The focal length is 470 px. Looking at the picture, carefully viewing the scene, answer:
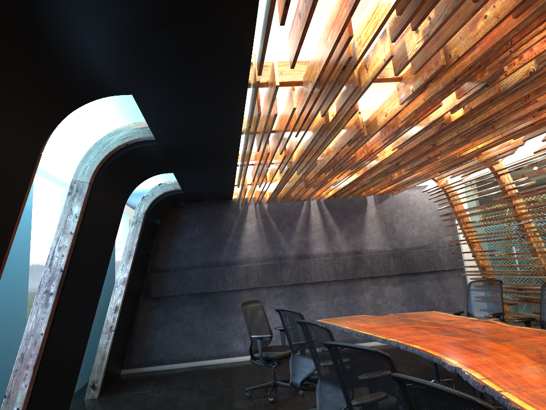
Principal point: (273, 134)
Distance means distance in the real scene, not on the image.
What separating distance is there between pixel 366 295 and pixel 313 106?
22.4 ft

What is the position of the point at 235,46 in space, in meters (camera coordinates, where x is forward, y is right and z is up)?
(2.93, -0.24, 0.55)

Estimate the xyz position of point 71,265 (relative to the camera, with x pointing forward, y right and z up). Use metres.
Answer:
(4.56, -1.96, -1.27)

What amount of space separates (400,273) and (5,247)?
26.6ft

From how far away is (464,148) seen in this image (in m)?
5.96

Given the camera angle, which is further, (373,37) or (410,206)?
(410,206)

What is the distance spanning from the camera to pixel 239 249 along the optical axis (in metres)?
9.45

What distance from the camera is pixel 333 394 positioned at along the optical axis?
3863mm

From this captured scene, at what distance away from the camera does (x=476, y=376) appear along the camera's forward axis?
131 inches

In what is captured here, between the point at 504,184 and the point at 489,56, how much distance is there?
4209 millimetres

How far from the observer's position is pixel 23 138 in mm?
3060

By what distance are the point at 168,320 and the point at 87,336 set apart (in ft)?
11.4

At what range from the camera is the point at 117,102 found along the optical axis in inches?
202

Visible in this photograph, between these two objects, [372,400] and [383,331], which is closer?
[372,400]

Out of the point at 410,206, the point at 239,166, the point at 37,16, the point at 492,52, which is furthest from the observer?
the point at 410,206

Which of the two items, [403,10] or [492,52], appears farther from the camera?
[492,52]

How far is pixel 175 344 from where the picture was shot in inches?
348

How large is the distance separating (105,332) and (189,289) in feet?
6.83

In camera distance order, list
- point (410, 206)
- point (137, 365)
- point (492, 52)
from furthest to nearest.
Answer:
1. point (410, 206)
2. point (137, 365)
3. point (492, 52)

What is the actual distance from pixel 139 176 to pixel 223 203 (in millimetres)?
3788

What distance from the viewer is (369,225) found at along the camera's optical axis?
32.3 feet

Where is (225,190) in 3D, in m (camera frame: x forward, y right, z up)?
(8.23, -0.84, -0.98)

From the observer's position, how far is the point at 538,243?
6.69m
